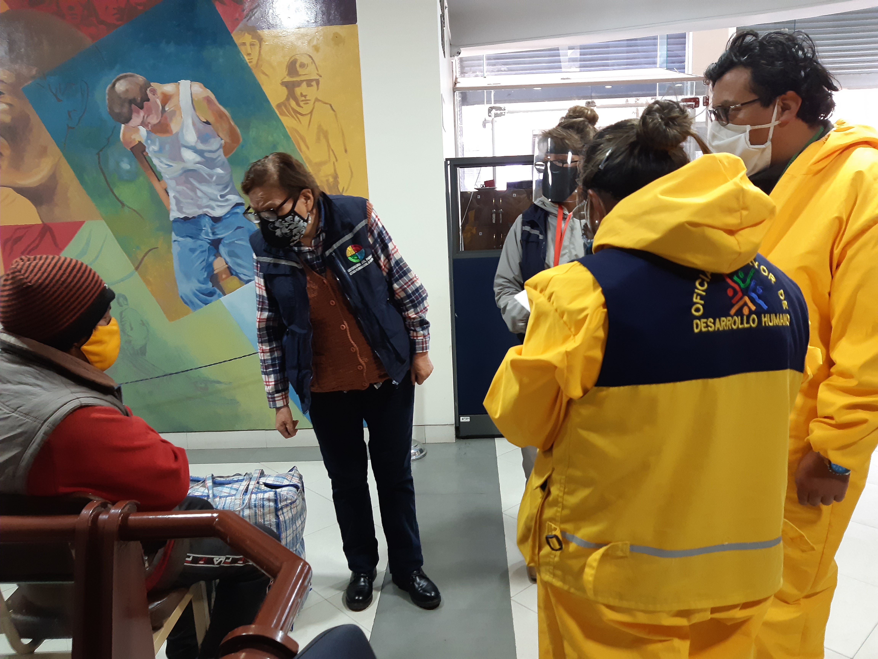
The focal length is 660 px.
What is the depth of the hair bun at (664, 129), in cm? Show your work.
Edges: (637, 126), (692, 126)
Real size parallel to the image plane ≈ 9.1 cm
Size in the image = 692 - 637 = 55 px
Distance = focal length · real size / size in the image = 660 · 9.1 / 55 = 109.2 cm
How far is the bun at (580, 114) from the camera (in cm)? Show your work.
Edges: (567, 110), (598, 118)
Real size parallel to the image plane ≈ 10.6 cm
Size in the image = √((598 - 567)² + (118 - 110)²) = 32 px
Distance = focal length · real size / size in the image = 660 · 10.6 / 32 = 218.6 cm
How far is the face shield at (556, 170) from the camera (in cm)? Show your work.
Edges: (552, 139), (552, 202)
Real size parallel to the image plane ≈ 19.6 cm
Size in the image = 202 - 139 = 63 px
Distance = focal length · real size / size in the image = 660 · 19.6 / 63 = 205.3 cm
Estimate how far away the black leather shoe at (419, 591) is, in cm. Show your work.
Edges: (392, 574), (427, 609)
Real size parallel to the image plane ≈ 17.8 cm
Size in the image = √((427 - 392)² + (609 - 574)²) = 49 px
Distance = focal length · real size / size in the image = 660 · 17.8 / 49 = 239.8 cm
